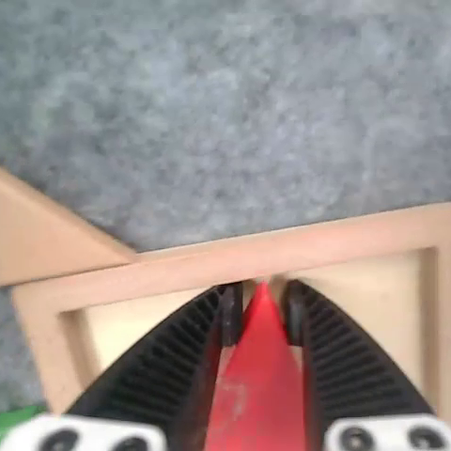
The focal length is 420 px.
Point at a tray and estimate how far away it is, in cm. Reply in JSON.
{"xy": [347, 235], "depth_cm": 11.7}
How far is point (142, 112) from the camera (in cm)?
11.0
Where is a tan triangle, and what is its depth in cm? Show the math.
Position in the image: (28, 235)
Edges: (3, 285), (55, 202)
Size in the image = √((55 − 3)² + (285 − 202)²) = 98 px
Physical size ≈ 2.5 cm
Depth = focal length × physical size / size in the image = 420 × 2.5 / 98 = 10.7 cm
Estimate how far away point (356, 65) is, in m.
0.118
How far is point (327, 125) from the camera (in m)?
0.120
